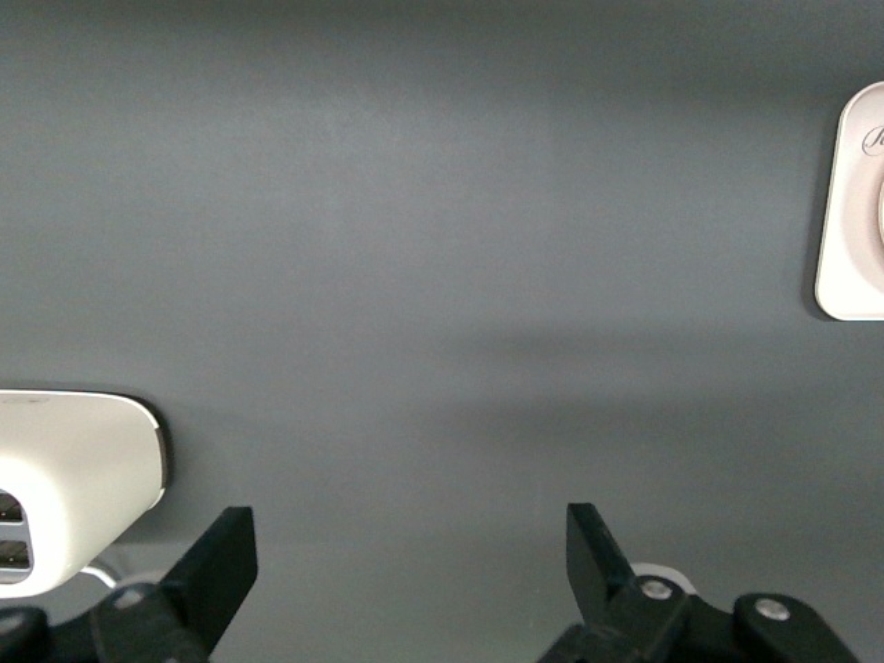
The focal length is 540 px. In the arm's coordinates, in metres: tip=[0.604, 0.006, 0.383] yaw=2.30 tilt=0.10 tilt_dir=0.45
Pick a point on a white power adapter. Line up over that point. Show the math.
White power adapter: pixel (69, 463)
Spot straight below the gripper: (446, 328)
Gap right in the picture ≈ -0.314 m
Gap up in the picture ≈ -0.088 m
Picture right, in the arm's axes = (cos(yaw), sin(yaw)) = (cos(2.30), sin(2.30)) = (-0.666, 0.746)
Picture up, in the arm's axes = (-sin(yaw), cos(yaw)) = (-0.746, -0.666)
Move = gap right · picture right + gap up · picture up = -0.314 · (-0.666, 0.746) + (-0.088) · (-0.746, -0.666) = (0.275, -0.176) m
Goal = tip + move = (0.604, 0.006) + (0.275, -0.176) = (0.879, -0.170) m
Distance to move = √(0.275² + (-0.176)²) = 0.326 m
Already lined up (within 0.02 m)? 0.326 ≥ 0.02, so no
